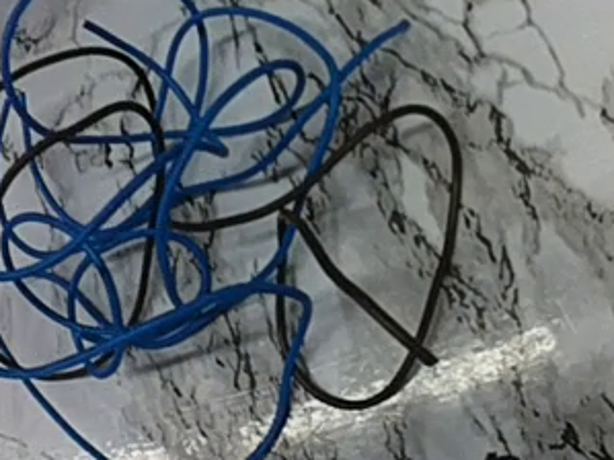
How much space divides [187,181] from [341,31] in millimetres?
49

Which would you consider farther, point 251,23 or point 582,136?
point 251,23

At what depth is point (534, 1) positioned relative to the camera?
0.442 ft

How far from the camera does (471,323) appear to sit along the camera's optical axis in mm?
133

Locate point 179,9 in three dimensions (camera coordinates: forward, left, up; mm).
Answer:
(170, 33, 55)

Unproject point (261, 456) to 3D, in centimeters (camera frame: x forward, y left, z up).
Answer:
(14.6, 1.0, -4.8)

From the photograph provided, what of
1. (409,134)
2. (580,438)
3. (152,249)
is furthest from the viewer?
(152,249)

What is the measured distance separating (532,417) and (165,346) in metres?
0.081

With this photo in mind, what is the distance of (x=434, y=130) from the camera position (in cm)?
14.0

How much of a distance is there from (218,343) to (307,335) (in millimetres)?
21

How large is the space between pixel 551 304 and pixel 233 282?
6.7 cm

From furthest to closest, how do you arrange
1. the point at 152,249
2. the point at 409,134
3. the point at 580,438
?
1. the point at 152,249
2. the point at 409,134
3. the point at 580,438

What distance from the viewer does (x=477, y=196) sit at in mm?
135

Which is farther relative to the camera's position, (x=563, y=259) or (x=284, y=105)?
(x=284, y=105)

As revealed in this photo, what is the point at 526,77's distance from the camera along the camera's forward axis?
134 millimetres

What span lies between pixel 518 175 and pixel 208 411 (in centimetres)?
8.3

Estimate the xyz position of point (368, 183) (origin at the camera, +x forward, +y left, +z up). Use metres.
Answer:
(0.145, -0.013, 0.009)

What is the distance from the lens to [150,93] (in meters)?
0.170

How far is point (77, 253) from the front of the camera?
16.5 cm

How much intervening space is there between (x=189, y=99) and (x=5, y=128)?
6.6 centimetres

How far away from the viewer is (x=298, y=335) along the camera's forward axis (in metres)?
0.141

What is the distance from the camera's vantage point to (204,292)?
15.5 cm

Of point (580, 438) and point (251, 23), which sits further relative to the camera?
point (251, 23)
